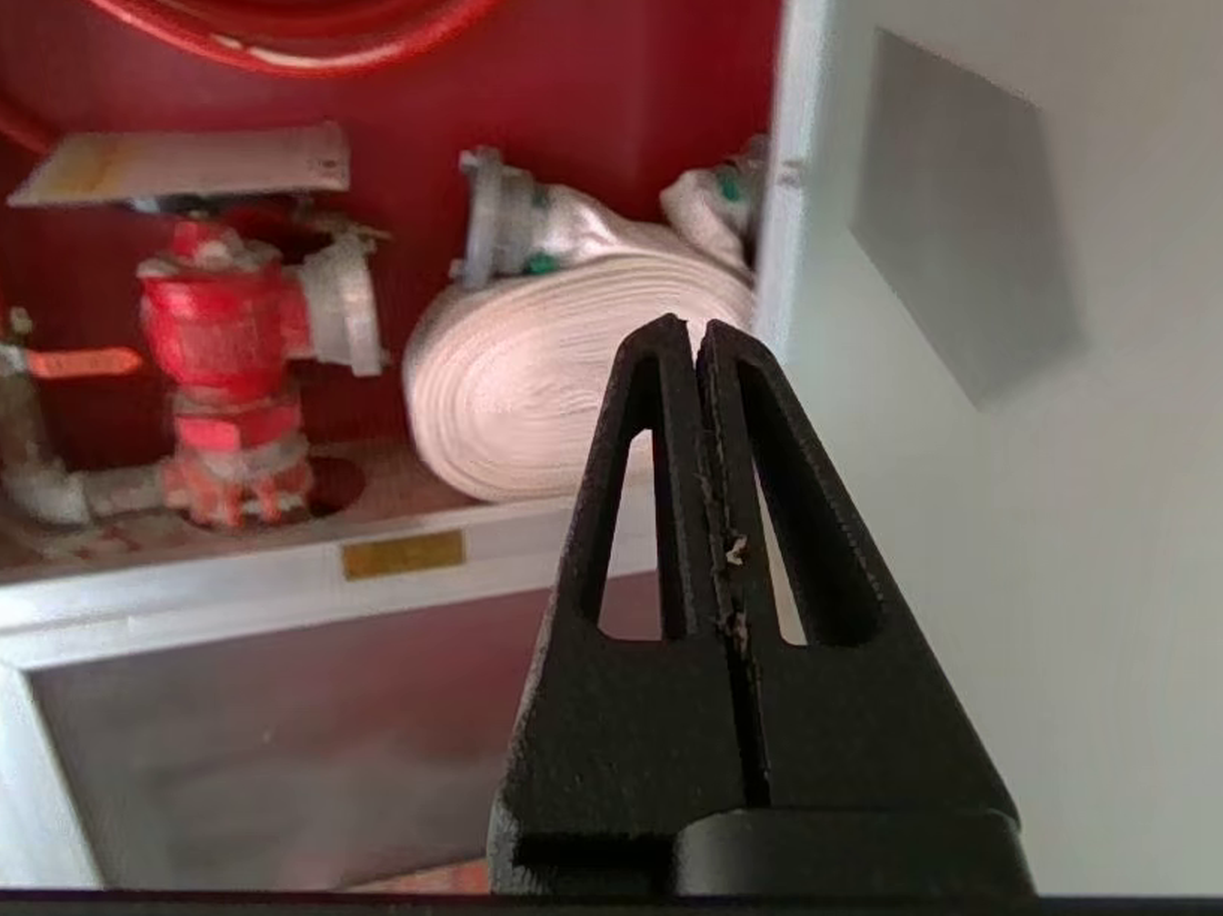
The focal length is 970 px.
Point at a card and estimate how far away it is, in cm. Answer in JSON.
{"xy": [183, 166], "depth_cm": 64.5}
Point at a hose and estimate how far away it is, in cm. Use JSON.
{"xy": [547, 370], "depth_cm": 71.7}
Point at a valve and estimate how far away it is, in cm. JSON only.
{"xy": [226, 334], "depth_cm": 66.8}
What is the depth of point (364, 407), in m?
0.81
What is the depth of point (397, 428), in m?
0.83
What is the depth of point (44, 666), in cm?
70.3
